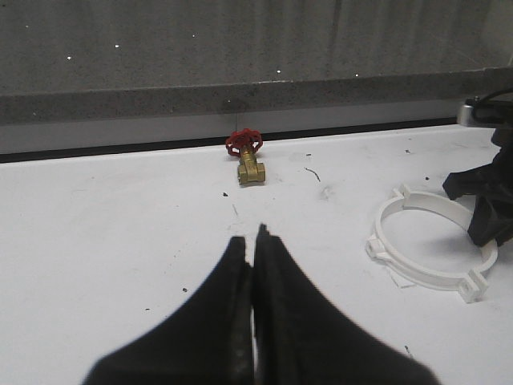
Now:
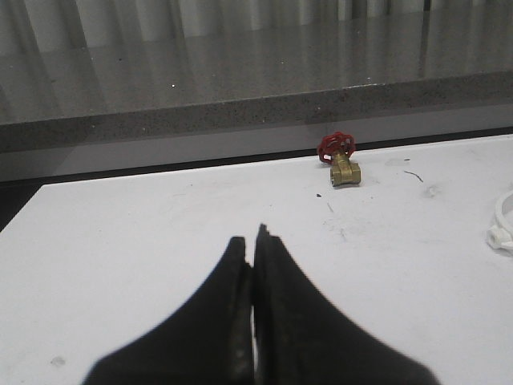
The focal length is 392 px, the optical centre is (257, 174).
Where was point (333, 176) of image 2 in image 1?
[239, 174]
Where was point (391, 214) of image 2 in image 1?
[289, 218]
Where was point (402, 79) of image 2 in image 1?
[309, 76]
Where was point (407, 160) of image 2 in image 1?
[309, 156]
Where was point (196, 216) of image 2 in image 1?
[98, 219]
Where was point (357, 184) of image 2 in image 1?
[262, 183]
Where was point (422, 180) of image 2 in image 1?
[319, 180]
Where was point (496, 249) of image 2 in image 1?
[372, 258]
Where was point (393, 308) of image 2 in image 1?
hidden
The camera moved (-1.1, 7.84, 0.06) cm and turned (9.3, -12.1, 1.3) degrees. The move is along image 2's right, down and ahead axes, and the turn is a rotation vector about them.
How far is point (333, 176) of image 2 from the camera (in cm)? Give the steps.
Same point in image 1: (239, 174)
Lens distortion: small
With the camera's turn undone = (239, 174) rotated by (-9.3, 12.1, -1.3) degrees = (324, 238)
Disparity in y = 238 - 176 = 62 px
Pixels from centre = 238 - 174 = 64 px
Depth = (focal length * move down - pixels from centre * move ahead) / disparity = (392 * 7.84 - 64 * 0.06) / 62 = (3073.28 - 3.84) / 62 = 3069.44 / 62 = 49.5 cm
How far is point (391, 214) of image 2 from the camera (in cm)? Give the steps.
Same point in image 1: (289, 218)
Lens distortion: small
With the camera's turn undone = (289, 218) rotated by (-9.3, 12.1, -1.3) degrees = (380, 286)
Disparity in y = 286 - 214 = 72 px
Pixels from centre = 286 - 174 = 112 px
Depth = (focal length * move down - pixels from centre * move ahead) / disparity = (392 * 7.84 - 112 * 0.06) / 72 = (3073.28 - 6.72) / 72 = 3066.56 / 72 = 42.6 cm
